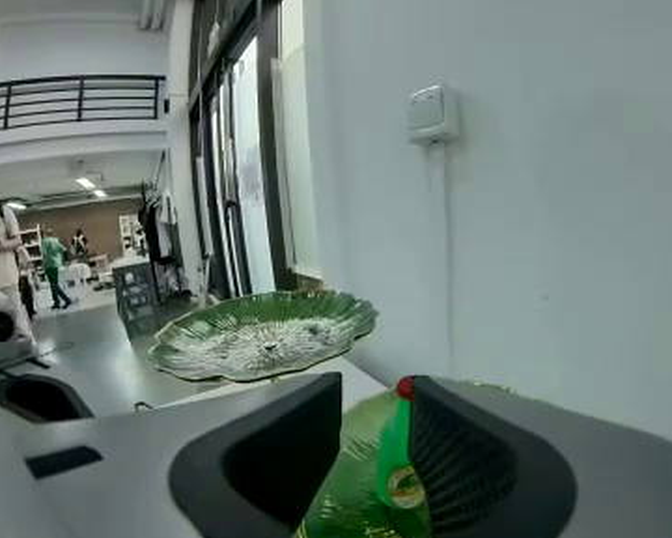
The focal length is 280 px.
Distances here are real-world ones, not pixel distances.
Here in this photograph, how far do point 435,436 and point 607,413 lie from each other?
43.0 cm

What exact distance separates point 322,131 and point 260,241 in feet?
4.879

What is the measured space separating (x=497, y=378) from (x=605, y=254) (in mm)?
274

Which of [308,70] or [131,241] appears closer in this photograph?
[308,70]

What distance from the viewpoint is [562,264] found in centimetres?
30.9

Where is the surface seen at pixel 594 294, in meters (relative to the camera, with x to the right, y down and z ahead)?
(0.336, 0.041, 0.279)

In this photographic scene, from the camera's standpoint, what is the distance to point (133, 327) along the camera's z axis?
3109mm

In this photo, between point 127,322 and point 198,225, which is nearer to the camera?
point 127,322

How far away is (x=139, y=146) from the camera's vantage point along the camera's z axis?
392.1 centimetres

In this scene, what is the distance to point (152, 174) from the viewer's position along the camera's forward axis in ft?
13.507

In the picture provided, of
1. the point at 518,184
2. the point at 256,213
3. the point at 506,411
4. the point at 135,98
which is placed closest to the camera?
the point at 506,411

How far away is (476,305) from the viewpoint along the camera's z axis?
0.436 meters

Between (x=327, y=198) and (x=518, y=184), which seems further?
(x=327, y=198)

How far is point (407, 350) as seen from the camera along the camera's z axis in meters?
0.589

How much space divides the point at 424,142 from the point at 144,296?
3.691 metres

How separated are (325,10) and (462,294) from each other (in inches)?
30.00

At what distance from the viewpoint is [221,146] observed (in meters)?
2.298

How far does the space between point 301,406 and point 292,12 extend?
1.980m

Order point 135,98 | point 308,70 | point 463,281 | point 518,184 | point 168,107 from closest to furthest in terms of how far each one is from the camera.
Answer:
point 518,184
point 463,281
point 308,70
point 168,107
point 135,98

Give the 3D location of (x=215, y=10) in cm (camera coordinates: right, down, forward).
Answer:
(-156.7, -301.0, 250.2)

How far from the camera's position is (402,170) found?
503 millimetres

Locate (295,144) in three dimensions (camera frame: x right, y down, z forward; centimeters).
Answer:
(-23.4, -67.7, 146.7)

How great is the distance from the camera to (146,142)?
394.9cm
